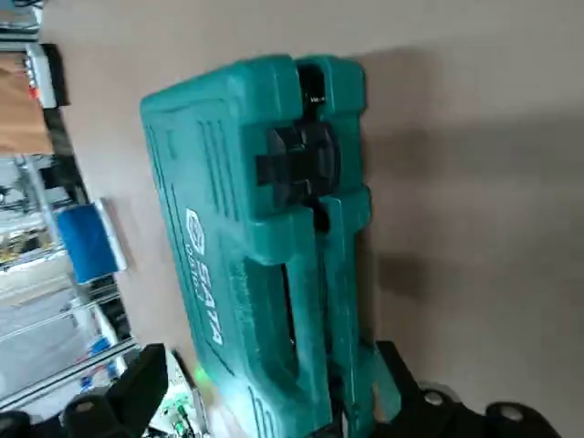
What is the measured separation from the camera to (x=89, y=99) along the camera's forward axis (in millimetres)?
850

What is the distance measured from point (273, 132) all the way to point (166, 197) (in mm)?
221

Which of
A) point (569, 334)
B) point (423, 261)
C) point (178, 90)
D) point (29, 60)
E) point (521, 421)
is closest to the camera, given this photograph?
point (521, 421)

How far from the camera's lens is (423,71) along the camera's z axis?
0.662 ft

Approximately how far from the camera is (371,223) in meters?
0.266

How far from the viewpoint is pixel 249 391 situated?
29.5 centimetres

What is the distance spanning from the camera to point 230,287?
0.276m

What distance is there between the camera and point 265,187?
21.0cm

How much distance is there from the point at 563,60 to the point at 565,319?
0.414 feet

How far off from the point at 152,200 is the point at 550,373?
0.651 metres

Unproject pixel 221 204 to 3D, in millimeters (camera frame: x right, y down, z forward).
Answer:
(-50, -11, 248)

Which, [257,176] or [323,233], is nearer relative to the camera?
[257,176]

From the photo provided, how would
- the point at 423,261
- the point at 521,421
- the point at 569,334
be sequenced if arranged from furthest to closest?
the point at 423,261 > the point at 569,334 > the point at 521,421

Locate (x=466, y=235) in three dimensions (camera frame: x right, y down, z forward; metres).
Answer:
(0.104, 0.009, 0.210)

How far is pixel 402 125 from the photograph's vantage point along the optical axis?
0.222 m

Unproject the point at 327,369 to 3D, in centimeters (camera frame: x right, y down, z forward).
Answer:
(2.8, 12.1, 28.8)

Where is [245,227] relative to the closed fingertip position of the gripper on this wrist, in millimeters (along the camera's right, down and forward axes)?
(-21, -50, 63)

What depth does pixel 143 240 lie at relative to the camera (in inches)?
32.80

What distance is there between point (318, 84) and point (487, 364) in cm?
20.6

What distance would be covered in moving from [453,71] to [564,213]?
9.1cm

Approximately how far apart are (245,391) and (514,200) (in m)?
0.254

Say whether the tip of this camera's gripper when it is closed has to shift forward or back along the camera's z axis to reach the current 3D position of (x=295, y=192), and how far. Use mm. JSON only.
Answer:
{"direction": "forward", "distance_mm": 59}

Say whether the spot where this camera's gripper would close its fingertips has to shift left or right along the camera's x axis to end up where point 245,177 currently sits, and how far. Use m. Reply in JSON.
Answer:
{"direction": "left", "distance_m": 0.019}

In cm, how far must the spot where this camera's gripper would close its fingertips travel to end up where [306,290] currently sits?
8.2

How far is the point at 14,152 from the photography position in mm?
1418

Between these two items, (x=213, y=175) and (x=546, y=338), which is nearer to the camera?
(x=546, y=338)

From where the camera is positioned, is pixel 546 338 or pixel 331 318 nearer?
pixel 546 338
